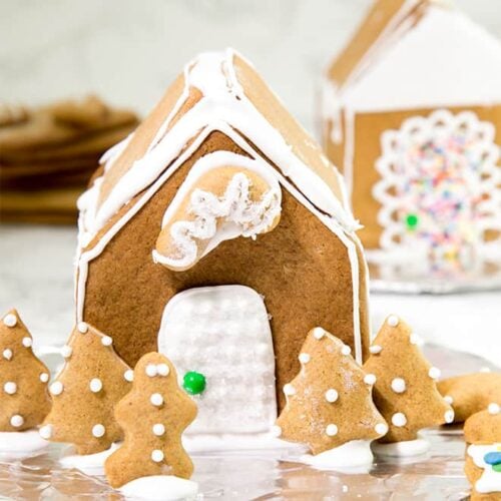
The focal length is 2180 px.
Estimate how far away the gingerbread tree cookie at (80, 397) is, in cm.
80.8
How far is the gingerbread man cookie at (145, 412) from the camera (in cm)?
77.7
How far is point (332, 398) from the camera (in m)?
0.801
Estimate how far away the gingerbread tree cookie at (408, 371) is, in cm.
81.7
